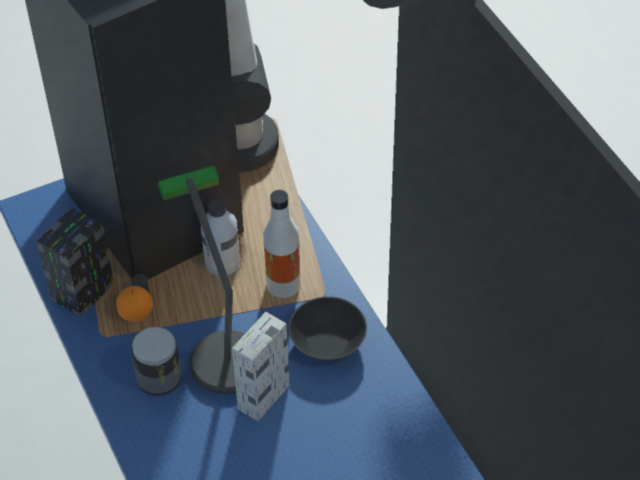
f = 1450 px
Give me the range from the camera to the bottle near (223, 237). Report lengths in meters.
It's about 2.47 meters away.
Between pixel (48, 431) and pixel (243, 102), which is further from where the shot was taken?
Looks like pixel (48, 431).
Judge whether the jar near (156, 361) lies more than 1 meter away from the camera.
yes
distance from camera to pixel (46, 165) in meters?
Close to 4.02 meters.
